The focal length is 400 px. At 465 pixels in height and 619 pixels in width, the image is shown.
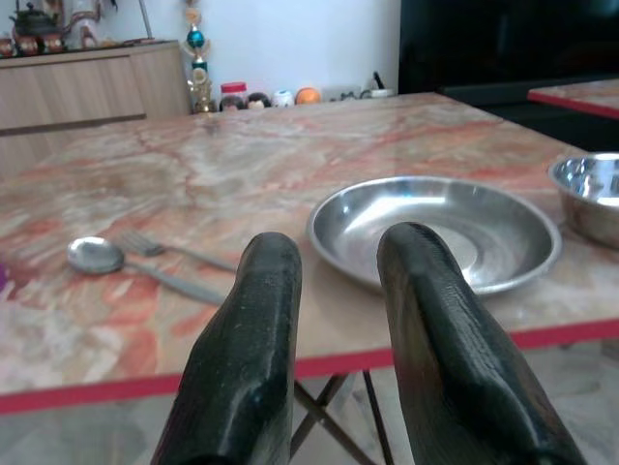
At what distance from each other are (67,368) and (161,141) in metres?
0.60

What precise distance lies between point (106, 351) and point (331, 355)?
0.15 metres

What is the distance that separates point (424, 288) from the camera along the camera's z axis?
7.4 centimetres

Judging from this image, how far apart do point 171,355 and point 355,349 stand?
0.12 meters

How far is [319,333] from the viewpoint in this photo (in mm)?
262

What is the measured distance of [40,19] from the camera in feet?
3.38

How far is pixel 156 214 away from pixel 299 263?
0.40 meters

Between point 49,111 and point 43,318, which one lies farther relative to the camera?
point 49,111

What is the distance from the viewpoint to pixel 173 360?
249 millimetres

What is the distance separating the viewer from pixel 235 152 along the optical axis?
658 millimetres

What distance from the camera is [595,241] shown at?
330 millimetres

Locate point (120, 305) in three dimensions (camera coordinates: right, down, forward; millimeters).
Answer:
(-151, 55, 304)

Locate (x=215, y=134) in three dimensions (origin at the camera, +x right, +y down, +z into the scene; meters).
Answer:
(-0.201, -0.201, 0.791)

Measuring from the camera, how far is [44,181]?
1.988 ft

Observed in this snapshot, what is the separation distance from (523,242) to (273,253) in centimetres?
29.0

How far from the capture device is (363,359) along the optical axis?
0.25 metres

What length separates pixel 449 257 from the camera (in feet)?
0.29

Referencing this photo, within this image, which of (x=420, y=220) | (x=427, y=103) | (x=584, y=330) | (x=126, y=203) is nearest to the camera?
(x=584, y=330)

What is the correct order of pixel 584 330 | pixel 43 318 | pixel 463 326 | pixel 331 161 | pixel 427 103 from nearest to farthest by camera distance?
pixel 463 326 → pixel 584 330 → pixel 43 318 → pixel 331 161 → pixel 427 103

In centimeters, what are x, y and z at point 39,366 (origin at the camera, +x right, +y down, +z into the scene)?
(-17.9, 8.6, 25.4)

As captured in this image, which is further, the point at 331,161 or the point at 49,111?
the point at 49,111

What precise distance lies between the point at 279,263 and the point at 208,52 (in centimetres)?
165.8

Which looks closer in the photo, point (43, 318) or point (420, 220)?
point (43, 318)
